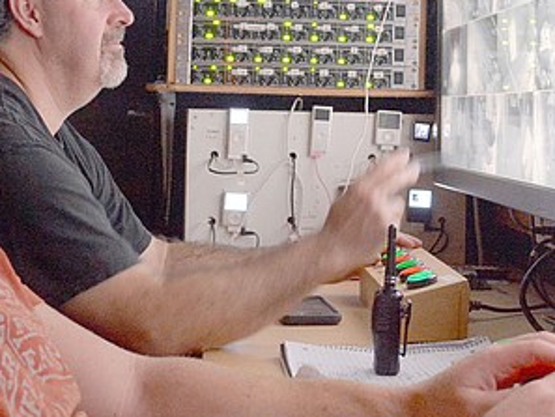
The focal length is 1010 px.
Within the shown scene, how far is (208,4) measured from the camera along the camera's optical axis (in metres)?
2.84

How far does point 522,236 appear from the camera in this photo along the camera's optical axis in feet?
8.63

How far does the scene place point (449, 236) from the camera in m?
2.81

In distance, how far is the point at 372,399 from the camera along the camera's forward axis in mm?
1149

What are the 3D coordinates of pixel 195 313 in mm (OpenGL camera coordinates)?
(-127, -161, -1559)

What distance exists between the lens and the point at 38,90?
198 centimetres

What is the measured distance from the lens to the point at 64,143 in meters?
2.12

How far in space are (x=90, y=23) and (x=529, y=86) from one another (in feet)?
2.88

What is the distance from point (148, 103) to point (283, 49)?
0.68 m

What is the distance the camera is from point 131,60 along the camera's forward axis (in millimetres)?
3332

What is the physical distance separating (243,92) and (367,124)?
0.36 metres

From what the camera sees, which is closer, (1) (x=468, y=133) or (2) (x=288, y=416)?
(2) (x=288, y=416)

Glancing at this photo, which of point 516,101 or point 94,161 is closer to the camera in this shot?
point 516,101

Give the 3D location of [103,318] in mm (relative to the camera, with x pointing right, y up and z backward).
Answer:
(-260, -165, -1510)

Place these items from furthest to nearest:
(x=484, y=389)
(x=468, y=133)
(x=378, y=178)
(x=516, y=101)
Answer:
1. (x=468, y=133)
2. (x=516, y=101)
3. (x=378, y=178)
4. (x=484, y=389)

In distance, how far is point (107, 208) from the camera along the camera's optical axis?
7.00ft

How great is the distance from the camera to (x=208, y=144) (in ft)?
9.10

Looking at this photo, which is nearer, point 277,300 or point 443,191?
point 277,300

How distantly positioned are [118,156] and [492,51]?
1712 millimetres

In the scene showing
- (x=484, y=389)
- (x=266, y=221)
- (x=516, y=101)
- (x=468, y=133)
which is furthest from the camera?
(x=266, y=221)

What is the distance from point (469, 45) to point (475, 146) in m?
0.22

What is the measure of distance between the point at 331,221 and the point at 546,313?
2.22ft

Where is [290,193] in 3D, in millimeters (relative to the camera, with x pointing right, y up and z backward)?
(36, 42, -2799)
